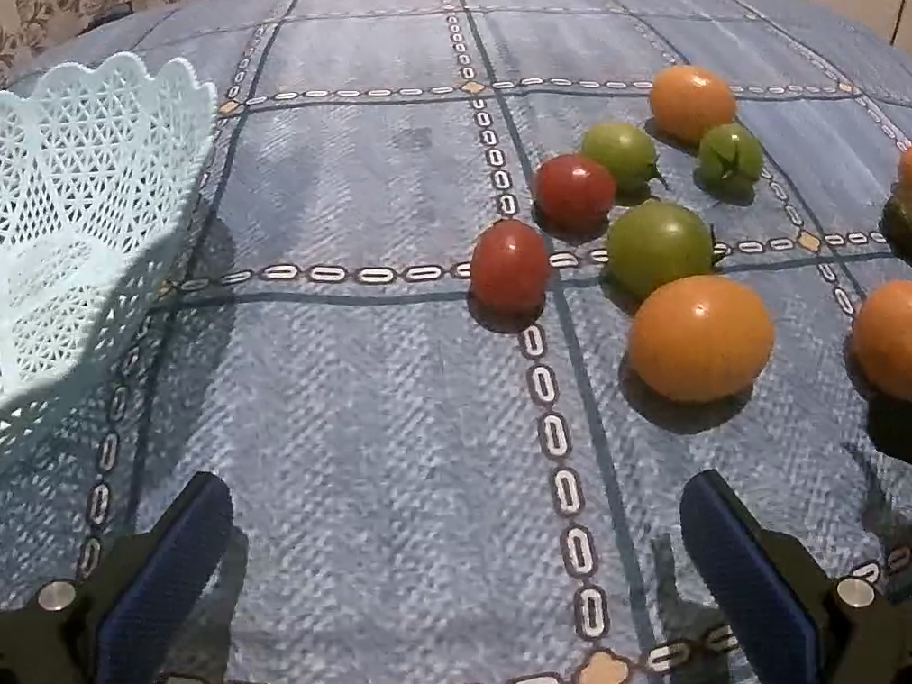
<question>Jaw opening for the red tomato at pixel 510,270, in millimetres? Roughly is fine.</question>
<answer>about 24 mm</answer>
<question>How far off is the red tomato at pixel 510,270 from whoever took this picture, in millimetres? Roughly is fine.</question>
<answer>about 158 mm</answer>
